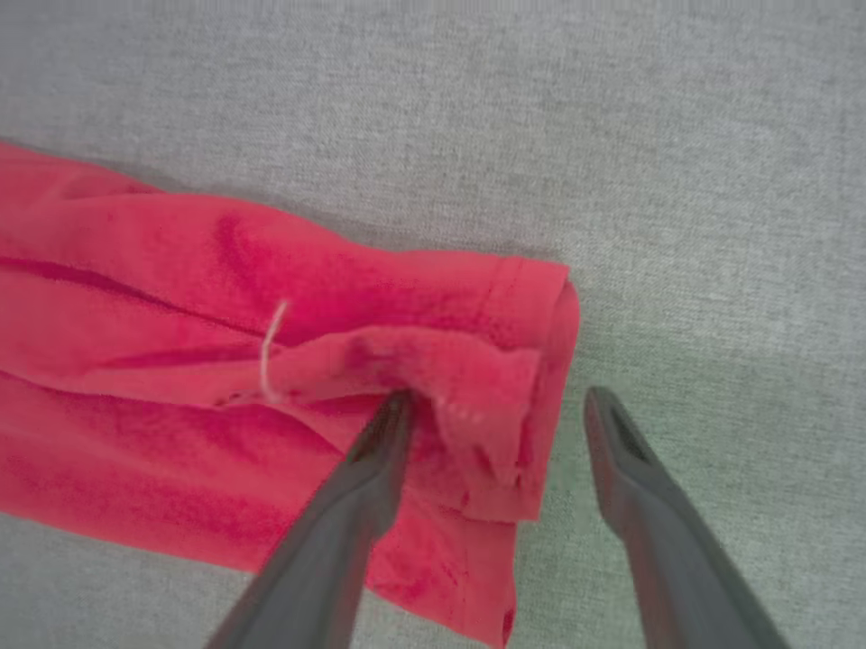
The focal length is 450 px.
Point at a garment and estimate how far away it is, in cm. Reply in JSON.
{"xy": [102, 285], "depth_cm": 13.1}
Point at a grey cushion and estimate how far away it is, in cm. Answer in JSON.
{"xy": [783, 168], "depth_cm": 13.2}
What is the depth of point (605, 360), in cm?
13.3
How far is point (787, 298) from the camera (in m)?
0.130
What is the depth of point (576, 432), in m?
0.134
